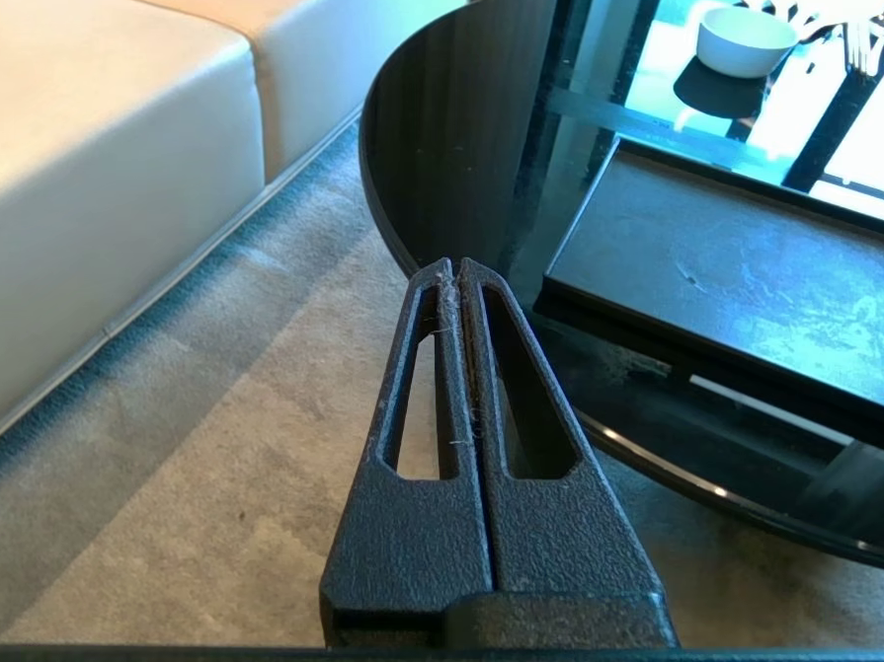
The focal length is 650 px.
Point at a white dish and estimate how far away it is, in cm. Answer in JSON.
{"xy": [749, 38], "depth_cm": 84.1}
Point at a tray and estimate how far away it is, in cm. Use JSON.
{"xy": [823, 308], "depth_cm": 52.7}
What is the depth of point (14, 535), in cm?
81.6
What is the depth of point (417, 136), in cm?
68.1
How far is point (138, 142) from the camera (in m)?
0.774
